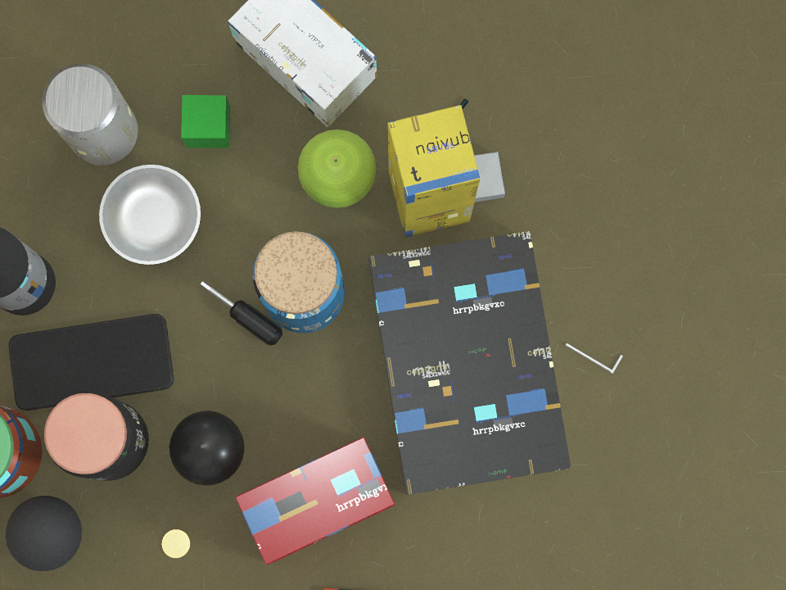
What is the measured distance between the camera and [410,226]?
149.0 centimetres

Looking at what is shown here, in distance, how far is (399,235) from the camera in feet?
5.063

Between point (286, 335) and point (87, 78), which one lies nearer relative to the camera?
point (87, 78)

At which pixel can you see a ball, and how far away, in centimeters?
(206, 447), 145.0 centimeters

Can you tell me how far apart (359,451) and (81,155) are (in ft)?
1.233

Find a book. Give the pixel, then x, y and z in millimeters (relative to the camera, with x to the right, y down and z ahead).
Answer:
(468, 363), at (68, 62, 1496)

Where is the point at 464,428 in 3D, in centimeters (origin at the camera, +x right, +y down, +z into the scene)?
(6.4, 11.9, 148.8)

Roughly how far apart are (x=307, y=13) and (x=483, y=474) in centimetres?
44.4

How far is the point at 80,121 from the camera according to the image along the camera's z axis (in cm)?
143.3

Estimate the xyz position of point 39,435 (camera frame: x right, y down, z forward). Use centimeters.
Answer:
(-32.3, 12.9, 151.8)

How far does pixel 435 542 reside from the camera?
150.5 cm

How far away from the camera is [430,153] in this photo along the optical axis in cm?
135.2

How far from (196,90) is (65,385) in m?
0.301

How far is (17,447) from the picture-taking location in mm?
1418

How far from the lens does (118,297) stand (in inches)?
60.46

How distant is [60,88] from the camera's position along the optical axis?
1.437m

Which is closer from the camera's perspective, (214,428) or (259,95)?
(214,428)

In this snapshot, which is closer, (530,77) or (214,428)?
(214,428)

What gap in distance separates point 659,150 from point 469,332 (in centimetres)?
25.3
